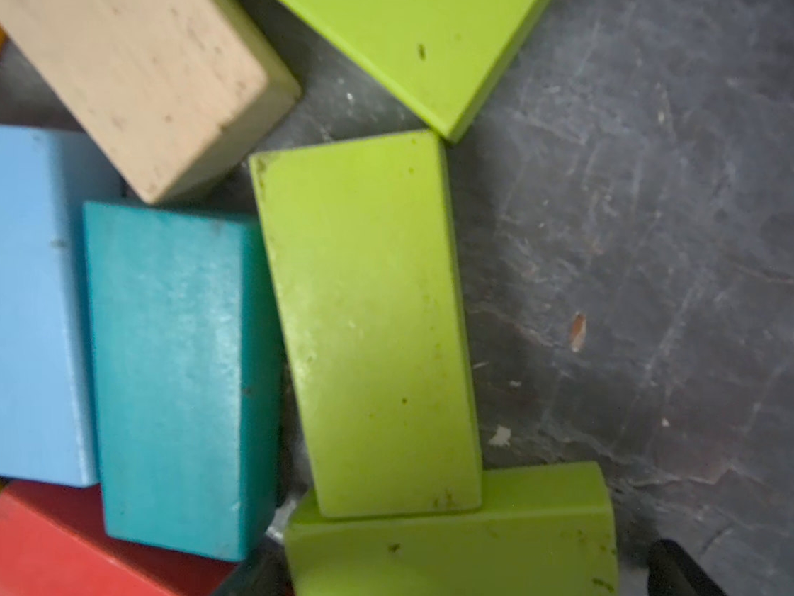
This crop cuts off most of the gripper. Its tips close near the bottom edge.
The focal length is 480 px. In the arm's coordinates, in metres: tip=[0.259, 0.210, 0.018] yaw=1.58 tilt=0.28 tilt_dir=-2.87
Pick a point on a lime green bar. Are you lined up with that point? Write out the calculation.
Lime green bar: pixel (455, 570)
Where the gripper would land: (464, 590)
Offset right in the image ≈ -0.001 m
Offset up in the image ≈ 0.010 m
Image right, in the arm's axes = (cos(yaw), sin(yaw)) = (cos(1.58), sin(1.58)) = (-0.009, 1.000)
Image up, in the arm's axes = (-sin(yaw), cos(yaw)) = (-1.000, -0.009)
Move = offset right × image right + offset up × image up = -0.001 × (-0.009, 1.000) + 0.010 × (-1.000, -0.009) = (-0.010, -0.001) m
Goal = tip + move = (0.259, 0.210) + (-0.010, -0.001) = (0.249, 0.209) m
Distance to move = √((-0.010)² + (-0.001)²) = 0.010 m
Lined up (within 0.02 m)? 0.010 < 0.02, so yes
